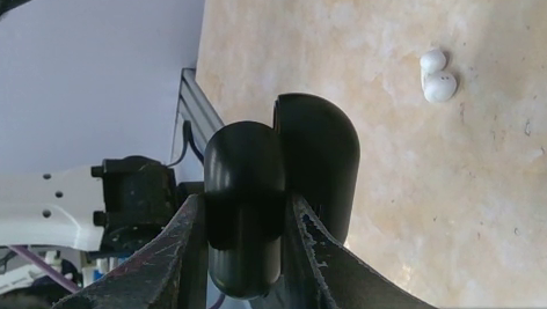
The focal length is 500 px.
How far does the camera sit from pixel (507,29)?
23.0 centimeters
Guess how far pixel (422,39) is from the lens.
28.2 centimeters
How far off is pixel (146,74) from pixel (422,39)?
54.4 centimeters
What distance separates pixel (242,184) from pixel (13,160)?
71.4 centimeters
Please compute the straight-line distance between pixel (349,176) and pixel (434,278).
16.2 centimeters
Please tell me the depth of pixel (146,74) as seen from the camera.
74.8 centimeters
